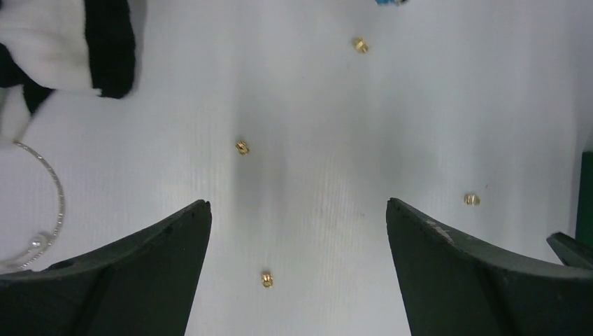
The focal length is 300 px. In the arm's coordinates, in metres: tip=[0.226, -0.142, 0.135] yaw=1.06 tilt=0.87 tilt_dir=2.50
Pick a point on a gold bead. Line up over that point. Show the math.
Gold bead: at (266, 276)
Spot straight below the gripper: (277, 187)
Error right in the image ≈ -0.011 m
Error up in the image ≈ -0.083 m
Image right, in the arm's axes = (cos(yaw), sin(yaw)) = (cos(1.06), sin(1.06)) = (0.489, 0.872)
Image up, in the arm's axes = (-sin(yaw), cos(yaw)) = (-0.872, 0.489)
Move = error right × image right + error up × image up = -0.011 × (0.489, 0.872) + (-0.083) × (-0.872, 0.489) = (0.067, -0.050) m
New position = tip + move = (0.226, -0.142) + (0.067, -0.050) = (0.293, -0.192) m
Length of the move = √(0.067² + (-0.050)²) = 0.084 m
Lined up before moving (within 0.02 m)? 0.084 ≥ 0.02, so no
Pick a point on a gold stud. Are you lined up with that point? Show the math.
Gold stud: at (361, 47)
Spot straight below the gripper: (277, 187)
Error right in the image ≈ 0.077 m
Error up in the image ≈ 0.126 m
Image right, in the arm's axes = (cos(yaw), sin(yaw)) = (cos(1.06), sin(1.06)) = (0.489, 0.872)
Image up, in the arm's axes = (-sin(yaw), cos(yaw)) = (-0.872, 0.489)
Move = error right × image right + error up × image up = 0.077 × (0.489, 0.872) + 0.126 × (-0.872, 0.489) = (-0.072, 0.129) m
New position = tip + move = (0.226, -0.142) + (-0.072, 0.129) = (0.154, -0.013) m
Length of the move = √((-0.072)² + 0.129²) = 0.148 m
Lined up (within 0.02 m)? 0.148 ≥ 0.02, so no
